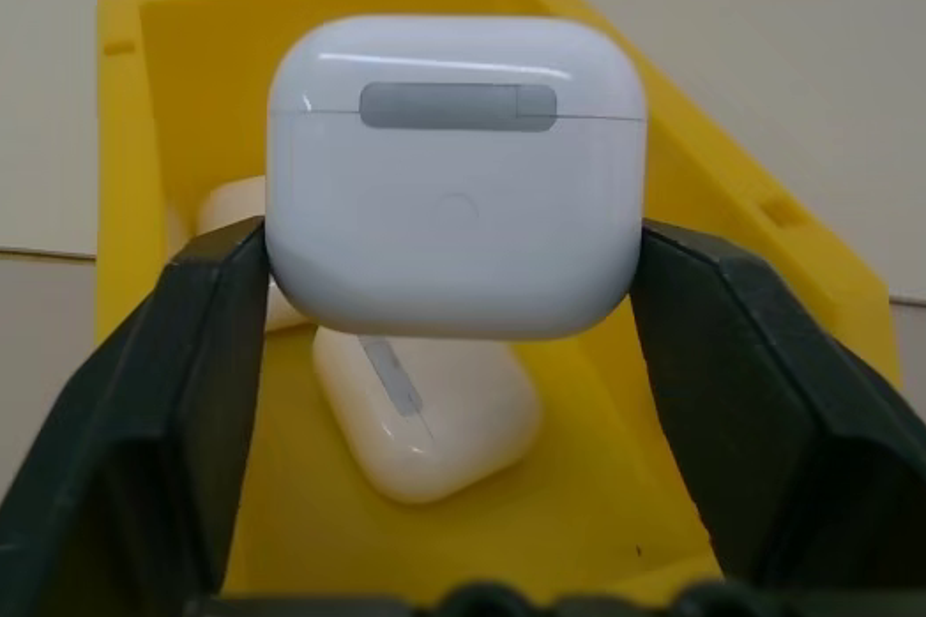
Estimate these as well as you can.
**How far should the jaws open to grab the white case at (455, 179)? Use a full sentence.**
Measured across, the white case at (455, 179) comes to 5.0 cm.

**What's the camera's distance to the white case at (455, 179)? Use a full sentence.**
Seen from the camera, the white case at (455, 179) lies at a depth of 9.0 cm.

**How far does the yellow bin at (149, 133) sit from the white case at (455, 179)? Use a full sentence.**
The segment joining the white case at (455, 179) and the yellow bin at (149, 133) has a length of 7.8 cm.

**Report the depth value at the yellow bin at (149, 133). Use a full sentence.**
In this image, the depth of the yellow bin at (149, 133) is roughly 14.2 cm.

